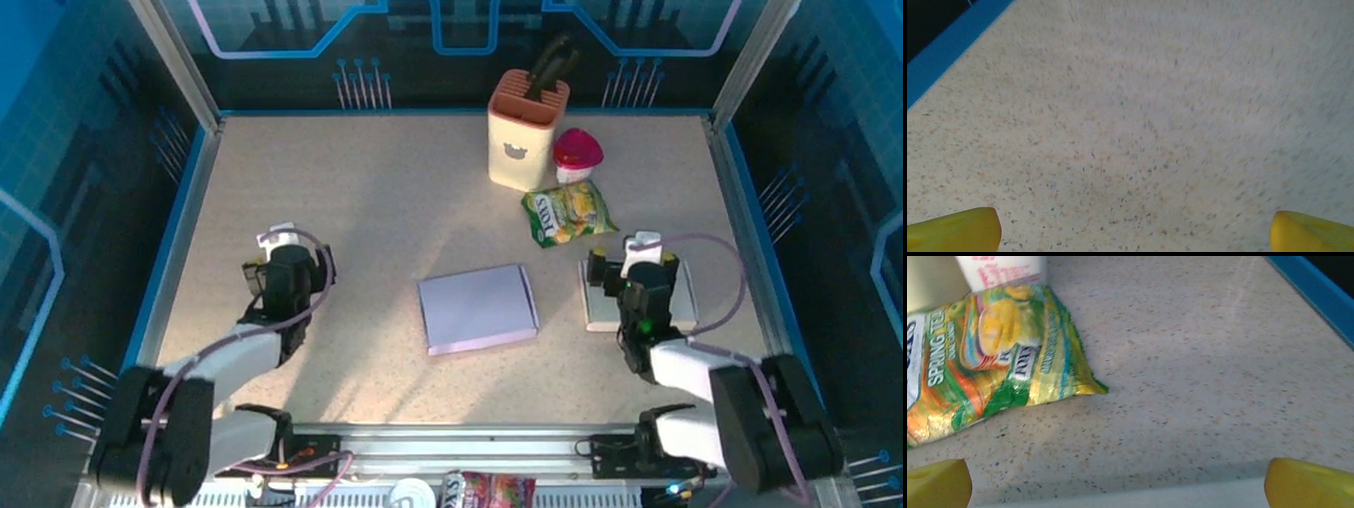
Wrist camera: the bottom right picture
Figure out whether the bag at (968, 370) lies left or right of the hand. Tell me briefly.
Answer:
Relative to the gripper, the bag at (968, 370) is on the left.
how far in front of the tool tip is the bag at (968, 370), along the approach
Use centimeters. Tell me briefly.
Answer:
The axial distance from the jaws to the bag at (968, 370) is 10.0 centimeters.
